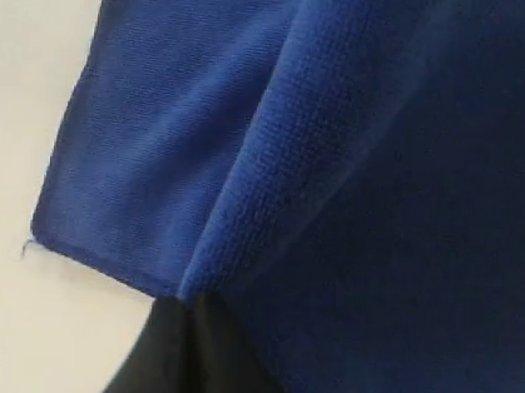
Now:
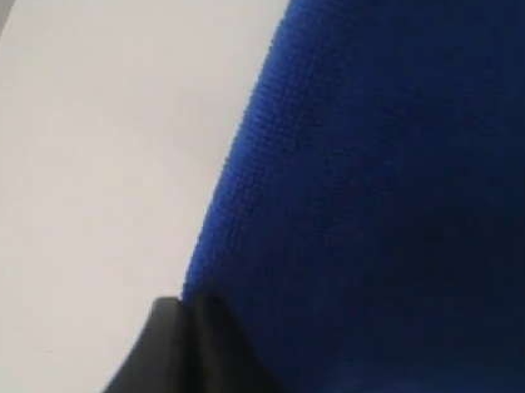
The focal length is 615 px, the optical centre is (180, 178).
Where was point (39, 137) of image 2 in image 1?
out of view
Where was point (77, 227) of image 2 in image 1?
out of view
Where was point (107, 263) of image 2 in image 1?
out of view
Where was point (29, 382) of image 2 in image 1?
out of view
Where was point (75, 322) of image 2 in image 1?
out of view
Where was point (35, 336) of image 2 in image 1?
out of view
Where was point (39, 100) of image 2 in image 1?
out of view
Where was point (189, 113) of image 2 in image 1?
out of view
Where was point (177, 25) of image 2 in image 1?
out of view
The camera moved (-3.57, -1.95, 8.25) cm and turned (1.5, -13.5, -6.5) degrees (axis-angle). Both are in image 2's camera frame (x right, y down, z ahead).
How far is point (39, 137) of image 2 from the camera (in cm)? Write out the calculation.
Match in image 1: out of view, so can't triangulate
Depth by eye ≈ 34.8 cm
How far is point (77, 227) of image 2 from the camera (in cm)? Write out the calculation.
Match in image 1: out of view, so can't triangulate
Depth by eye ≈ 30.5 cm
